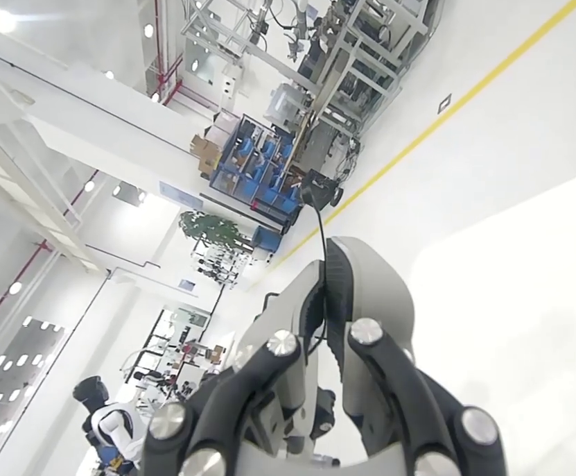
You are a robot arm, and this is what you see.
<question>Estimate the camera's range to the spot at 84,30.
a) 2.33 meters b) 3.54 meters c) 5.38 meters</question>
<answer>c)</answer>
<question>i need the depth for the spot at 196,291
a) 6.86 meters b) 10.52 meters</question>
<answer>a)</answer>
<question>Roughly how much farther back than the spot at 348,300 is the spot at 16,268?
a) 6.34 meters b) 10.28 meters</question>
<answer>a)</answer>
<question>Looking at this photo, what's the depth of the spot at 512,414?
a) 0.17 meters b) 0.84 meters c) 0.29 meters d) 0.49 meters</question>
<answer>c)</answer>
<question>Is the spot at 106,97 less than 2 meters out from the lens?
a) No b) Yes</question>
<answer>a)</answer>
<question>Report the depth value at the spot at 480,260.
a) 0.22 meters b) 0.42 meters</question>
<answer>b)</answer>
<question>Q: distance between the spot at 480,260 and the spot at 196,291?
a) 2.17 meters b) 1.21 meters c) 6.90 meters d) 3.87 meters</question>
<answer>c)</answer>
